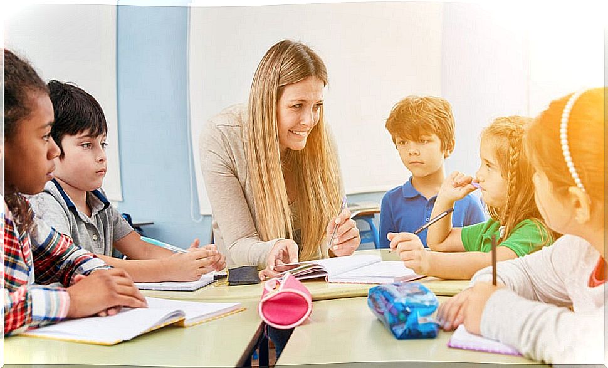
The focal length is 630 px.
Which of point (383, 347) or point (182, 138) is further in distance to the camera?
point (182, 138)

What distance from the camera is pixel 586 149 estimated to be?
1001 millimetres

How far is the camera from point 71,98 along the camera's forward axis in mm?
1491

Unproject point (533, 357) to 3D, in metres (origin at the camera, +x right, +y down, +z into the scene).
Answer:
(0.35, 0.27, 0.97)

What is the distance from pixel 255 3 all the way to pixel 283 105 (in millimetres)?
250

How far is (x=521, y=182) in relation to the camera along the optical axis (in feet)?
4.40

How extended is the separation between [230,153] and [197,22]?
0.32 meters

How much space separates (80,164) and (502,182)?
0.96 meters

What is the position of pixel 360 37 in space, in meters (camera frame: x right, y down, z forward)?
(0.13, -0.34, 1.49)

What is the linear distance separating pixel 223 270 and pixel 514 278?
2.29ft

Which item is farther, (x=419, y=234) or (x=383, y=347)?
(x=419, y=234)

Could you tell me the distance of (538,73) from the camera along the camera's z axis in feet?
4.58

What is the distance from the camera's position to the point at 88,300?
1.16 meters

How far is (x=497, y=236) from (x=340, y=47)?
56 cm

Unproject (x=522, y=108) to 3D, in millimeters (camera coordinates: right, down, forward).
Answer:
(485, -167, 1409)

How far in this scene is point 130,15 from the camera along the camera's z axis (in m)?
1.52

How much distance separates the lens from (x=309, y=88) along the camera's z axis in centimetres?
151

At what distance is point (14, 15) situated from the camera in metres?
1.50

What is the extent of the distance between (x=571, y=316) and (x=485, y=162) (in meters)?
0.54

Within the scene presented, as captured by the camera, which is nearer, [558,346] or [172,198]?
[558,346]

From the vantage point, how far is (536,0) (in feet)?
4.60
